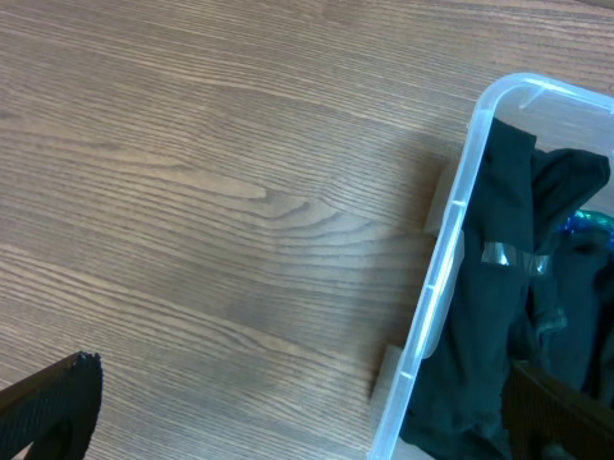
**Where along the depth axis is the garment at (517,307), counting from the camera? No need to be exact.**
26 cm

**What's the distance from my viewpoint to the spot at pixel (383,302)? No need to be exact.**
37 cm

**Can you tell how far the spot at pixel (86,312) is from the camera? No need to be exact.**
37 cm

